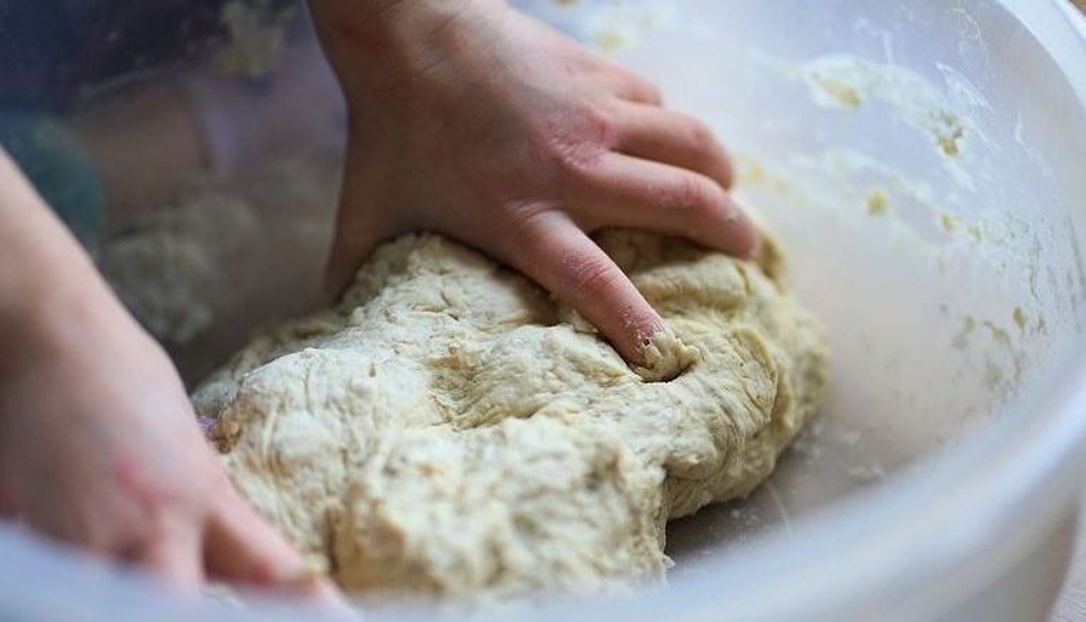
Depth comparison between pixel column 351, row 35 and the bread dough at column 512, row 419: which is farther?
pixel column 351, row 35
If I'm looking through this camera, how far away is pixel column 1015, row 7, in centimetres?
approx. 80.2 cm
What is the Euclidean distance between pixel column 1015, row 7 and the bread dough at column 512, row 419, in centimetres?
approx. 29.0 cm
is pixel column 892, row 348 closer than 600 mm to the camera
no
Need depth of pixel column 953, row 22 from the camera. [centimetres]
approx. 84.7 cm
